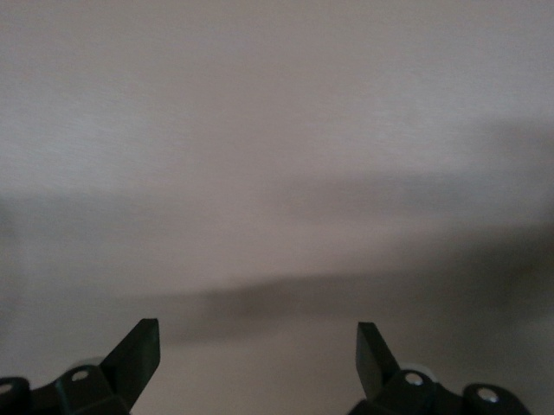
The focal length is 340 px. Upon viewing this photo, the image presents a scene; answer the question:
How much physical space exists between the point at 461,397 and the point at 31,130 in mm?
266

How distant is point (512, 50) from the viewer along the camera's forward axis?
0.227 m

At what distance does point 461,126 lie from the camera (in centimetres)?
23.1

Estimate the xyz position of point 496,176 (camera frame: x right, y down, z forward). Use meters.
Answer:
(0.154, -0.025, 0.237)

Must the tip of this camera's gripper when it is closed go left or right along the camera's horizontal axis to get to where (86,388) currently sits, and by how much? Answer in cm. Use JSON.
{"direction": "left", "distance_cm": 4.6}

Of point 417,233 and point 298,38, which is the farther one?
point 417,233

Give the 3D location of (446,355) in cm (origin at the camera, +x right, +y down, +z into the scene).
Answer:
(12.5, 10.9, 25.1)

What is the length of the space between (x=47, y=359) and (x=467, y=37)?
0.363m

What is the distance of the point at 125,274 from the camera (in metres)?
0.228

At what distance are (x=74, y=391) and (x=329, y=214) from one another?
17.3 centimetres

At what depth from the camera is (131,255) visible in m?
0.227

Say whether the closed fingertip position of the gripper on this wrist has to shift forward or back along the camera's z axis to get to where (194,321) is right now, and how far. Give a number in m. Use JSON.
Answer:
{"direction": "forward", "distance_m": 0.071}

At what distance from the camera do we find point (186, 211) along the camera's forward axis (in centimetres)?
22.6

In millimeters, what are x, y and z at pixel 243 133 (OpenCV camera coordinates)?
(-24, -51, 222)

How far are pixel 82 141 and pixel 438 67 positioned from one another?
0.792 feet

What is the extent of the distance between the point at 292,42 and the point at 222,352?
0.218 metres

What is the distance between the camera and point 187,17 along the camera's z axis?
212 millimetres

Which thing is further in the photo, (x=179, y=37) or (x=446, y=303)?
(x=446, y=303)

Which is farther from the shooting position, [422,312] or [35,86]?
[422,312]

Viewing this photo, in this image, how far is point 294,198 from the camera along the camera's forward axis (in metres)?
0.229

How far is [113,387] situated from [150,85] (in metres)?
0.177

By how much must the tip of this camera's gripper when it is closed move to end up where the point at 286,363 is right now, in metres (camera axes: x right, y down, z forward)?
(0.015, 0.049, 0.079)

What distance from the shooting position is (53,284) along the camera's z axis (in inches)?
8.90

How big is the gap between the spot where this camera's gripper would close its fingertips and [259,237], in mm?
80

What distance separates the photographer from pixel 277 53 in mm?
218
